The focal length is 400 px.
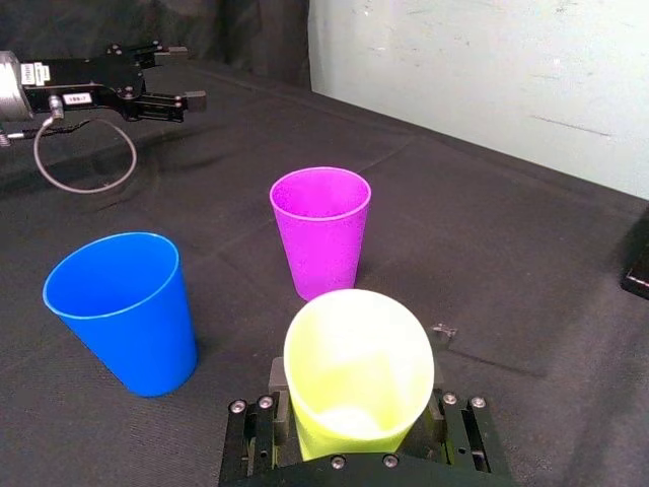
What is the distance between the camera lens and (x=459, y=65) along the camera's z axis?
28.60 inches

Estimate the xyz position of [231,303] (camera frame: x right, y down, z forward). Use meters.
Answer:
(-0.070, 0.039, 0.289)

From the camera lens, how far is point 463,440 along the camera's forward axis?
5.61 inches

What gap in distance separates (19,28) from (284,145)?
517 millimetres

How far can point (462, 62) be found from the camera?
720 mm

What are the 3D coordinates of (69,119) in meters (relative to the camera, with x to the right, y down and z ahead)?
(-0.375, -0.189, 0.572)

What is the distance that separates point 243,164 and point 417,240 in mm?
227

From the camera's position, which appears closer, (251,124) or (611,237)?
(611,237)

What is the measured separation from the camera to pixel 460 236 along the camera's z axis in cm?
34.6

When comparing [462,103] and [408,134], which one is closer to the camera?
[408,134]

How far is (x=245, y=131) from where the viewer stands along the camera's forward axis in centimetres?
53.1

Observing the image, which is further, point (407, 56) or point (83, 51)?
point (407, 56)

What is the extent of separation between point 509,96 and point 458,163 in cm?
33.4

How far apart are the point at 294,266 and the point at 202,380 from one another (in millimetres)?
92

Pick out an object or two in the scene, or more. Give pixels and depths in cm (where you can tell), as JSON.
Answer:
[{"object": "yellow-green cup", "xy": [358, 370]}, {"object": "blue cup", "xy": [128, 308], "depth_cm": 17.5}, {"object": "purple cup", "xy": [320, 227], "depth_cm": 23.1}]

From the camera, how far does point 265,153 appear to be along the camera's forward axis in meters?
0.478

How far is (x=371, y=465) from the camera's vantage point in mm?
118

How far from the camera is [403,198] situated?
395 mm
